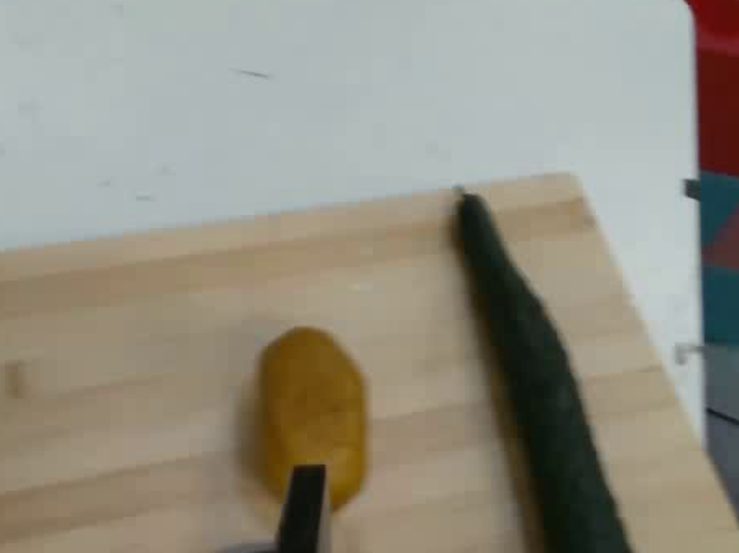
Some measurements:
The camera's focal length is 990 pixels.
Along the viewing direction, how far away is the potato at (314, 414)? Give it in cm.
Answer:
44.7 centimetres
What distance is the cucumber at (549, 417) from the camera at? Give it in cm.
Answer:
48.5 centimetres
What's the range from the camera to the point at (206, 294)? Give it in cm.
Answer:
54.1 centimetres
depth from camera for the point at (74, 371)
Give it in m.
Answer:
0.505 metres
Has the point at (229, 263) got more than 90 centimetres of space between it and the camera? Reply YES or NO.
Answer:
NO
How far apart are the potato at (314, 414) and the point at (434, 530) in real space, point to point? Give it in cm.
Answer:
9.1 centimetres
